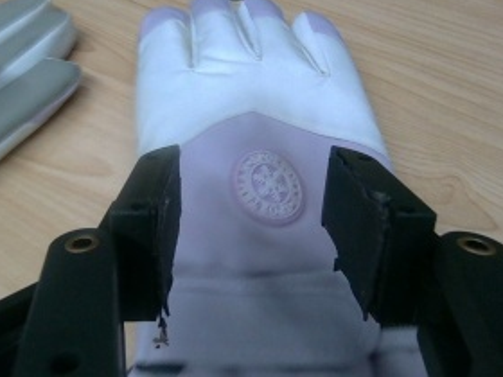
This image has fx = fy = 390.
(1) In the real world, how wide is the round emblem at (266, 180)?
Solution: Around 2.5 centimeters
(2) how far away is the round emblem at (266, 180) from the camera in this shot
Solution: Around 14.1 centimeters
